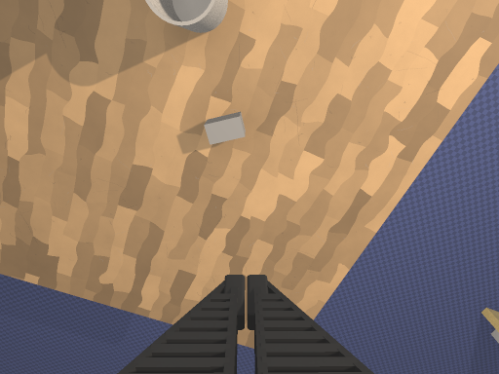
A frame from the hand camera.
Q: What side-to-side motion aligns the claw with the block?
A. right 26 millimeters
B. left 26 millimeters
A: B
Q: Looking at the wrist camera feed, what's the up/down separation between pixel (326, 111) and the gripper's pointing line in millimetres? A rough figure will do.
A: Up 9 millimeters
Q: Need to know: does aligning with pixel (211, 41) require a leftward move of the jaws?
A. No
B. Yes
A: B
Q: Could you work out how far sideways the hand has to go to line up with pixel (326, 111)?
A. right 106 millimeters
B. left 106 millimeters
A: A
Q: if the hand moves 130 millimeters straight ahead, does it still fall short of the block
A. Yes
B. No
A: A
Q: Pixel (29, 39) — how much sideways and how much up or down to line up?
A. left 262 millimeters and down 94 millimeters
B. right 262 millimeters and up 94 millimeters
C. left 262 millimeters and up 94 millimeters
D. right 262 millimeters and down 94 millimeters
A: C
